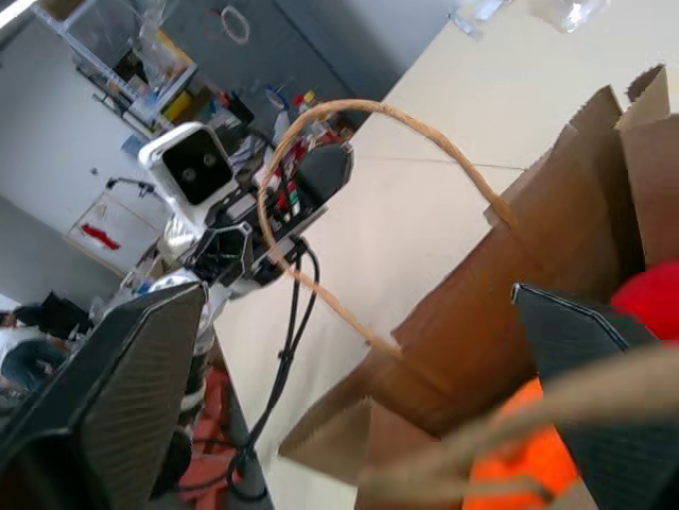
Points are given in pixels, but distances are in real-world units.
Distance (the point at 175,335, the point at 250,225) ... 0.171m
distance between the point at 173,302 and the point at 604,366 ... 0.078m
lens-to-point at 276,203 distance ... 0.250m
the point at 173,302 or the point at 169,162 in front ... the point at 173,302
